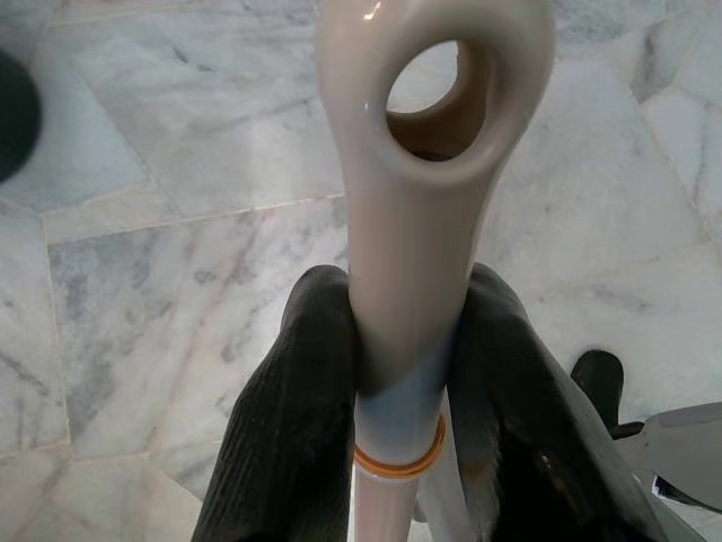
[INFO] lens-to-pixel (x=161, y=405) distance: 0.677 m
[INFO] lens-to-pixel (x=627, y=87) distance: 0.689 m
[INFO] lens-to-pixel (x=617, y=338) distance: 0.658 m
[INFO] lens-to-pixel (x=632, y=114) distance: 0.685 m
